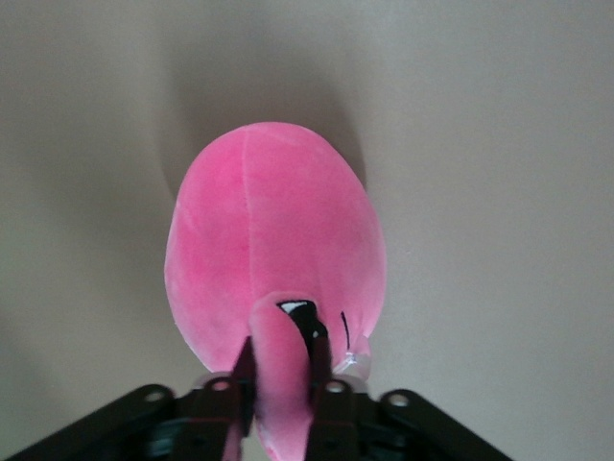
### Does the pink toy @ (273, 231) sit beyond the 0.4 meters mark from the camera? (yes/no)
No

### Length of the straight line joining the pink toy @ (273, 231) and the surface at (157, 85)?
roughly 0.153 meters

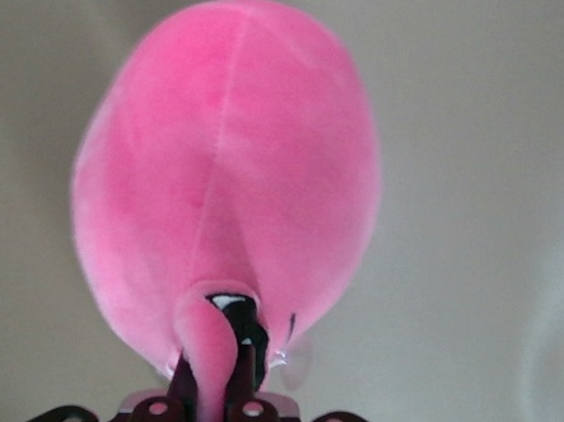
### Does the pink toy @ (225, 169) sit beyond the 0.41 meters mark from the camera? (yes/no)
No

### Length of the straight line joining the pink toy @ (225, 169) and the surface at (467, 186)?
roughly 0.381 meters

